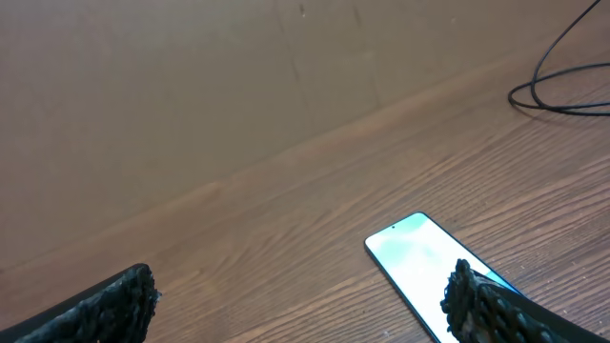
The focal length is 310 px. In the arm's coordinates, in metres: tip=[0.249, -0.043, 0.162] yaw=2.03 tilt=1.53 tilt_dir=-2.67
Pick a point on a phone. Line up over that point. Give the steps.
Phone: pixel (416, 252)
Where the gripper would land: below the picture
Error right in the picture ≈ 0.059 m
Error up in the picture ≈ 0.155 m
Picture right, in the arm's axes = (cos(yaw), sin(yaw)) = (cos(2.03), sin(2.03)) = (-0.443, 0.896)
Picture up, in the arm's axes = (-sin(yaw), cos(yaw)) = (-0.896, -0.443)
Move = error right × picture right + error up × picture up = 0.059 × (-0.443, 0.896) + 0.155 × (-0.896, -0.443) = (-0.165, -0.016) m
New position = tip + move = (0.249, -0.043) + (-0.165, -0.016) = (0.084, -0.059) m
Length of the move = √((-0.165)² + (-0.016)²) = 0.166 m
Lined up before moving (within 0.02 m)? 0.166 ≥ 0.02, so no
